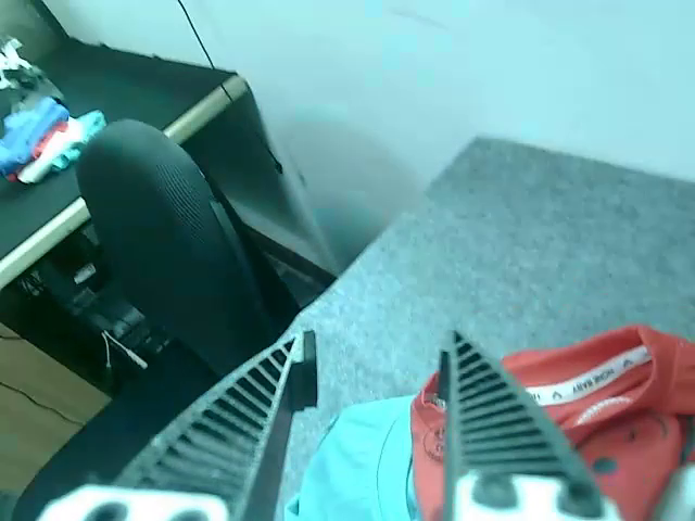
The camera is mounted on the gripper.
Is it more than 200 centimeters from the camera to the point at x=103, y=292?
No
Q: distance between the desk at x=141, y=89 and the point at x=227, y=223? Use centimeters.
74.5
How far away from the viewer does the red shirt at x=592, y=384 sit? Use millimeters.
262
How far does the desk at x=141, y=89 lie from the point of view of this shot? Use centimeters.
112.7
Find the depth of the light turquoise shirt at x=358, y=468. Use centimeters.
38.0
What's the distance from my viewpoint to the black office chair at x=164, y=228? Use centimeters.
57.2
